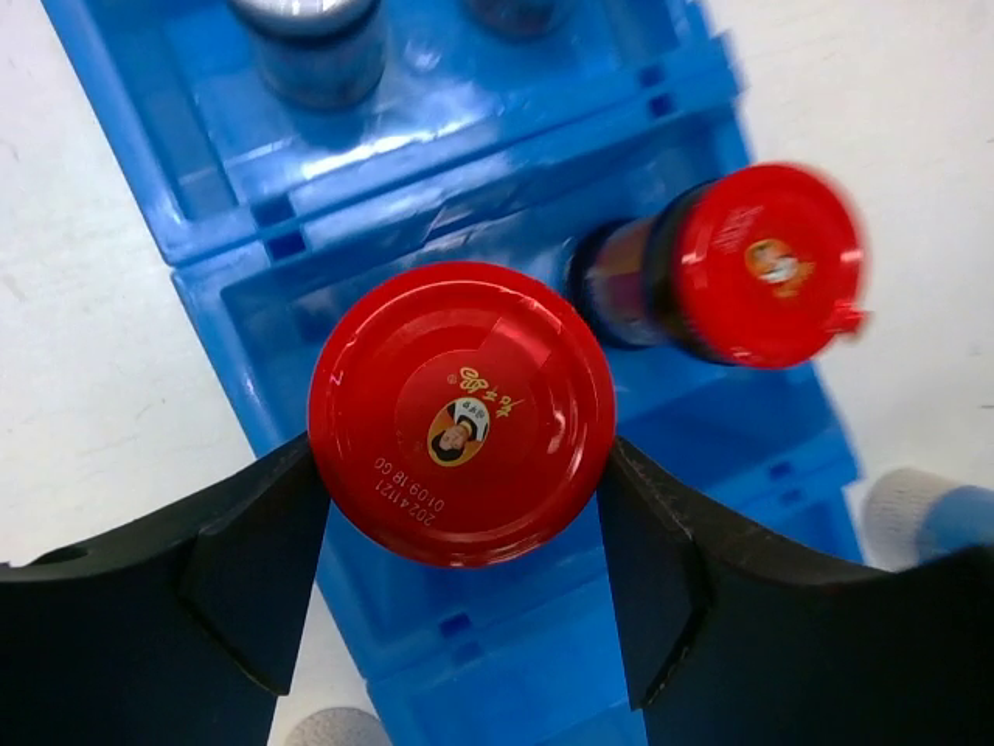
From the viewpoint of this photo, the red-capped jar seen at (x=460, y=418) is 12.7 cm away.
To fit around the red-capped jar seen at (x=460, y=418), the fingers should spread 6.5 cm.
